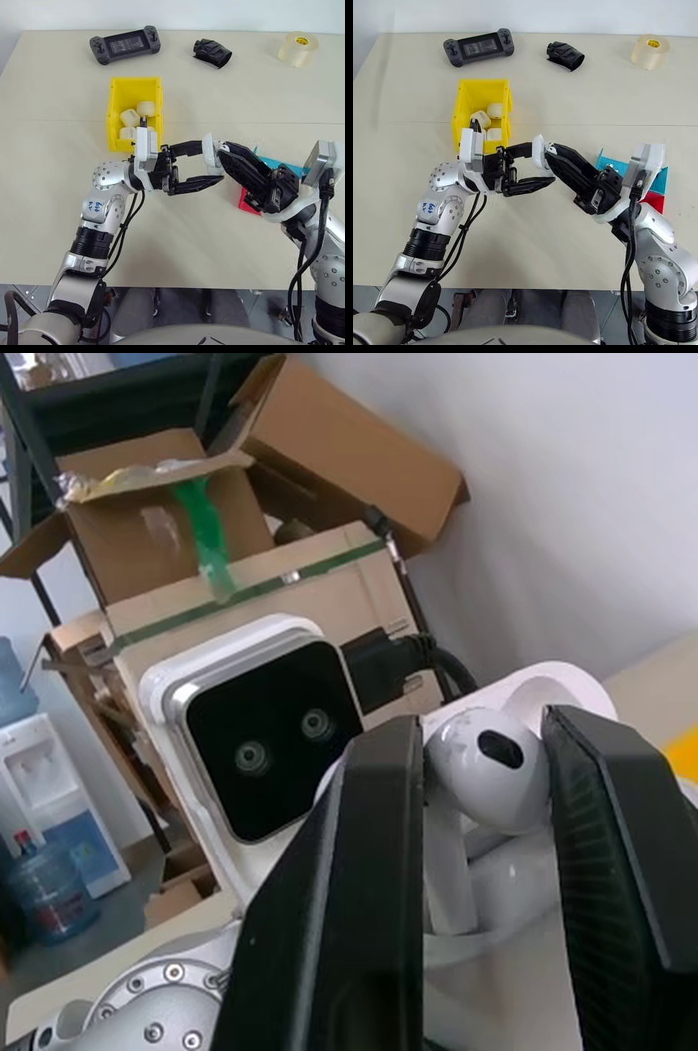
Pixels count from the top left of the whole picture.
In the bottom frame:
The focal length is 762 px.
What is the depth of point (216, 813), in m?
0.184
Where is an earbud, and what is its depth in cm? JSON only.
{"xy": [485, 771], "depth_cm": 9.2}
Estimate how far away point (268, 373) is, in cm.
108.5
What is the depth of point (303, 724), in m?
0.192
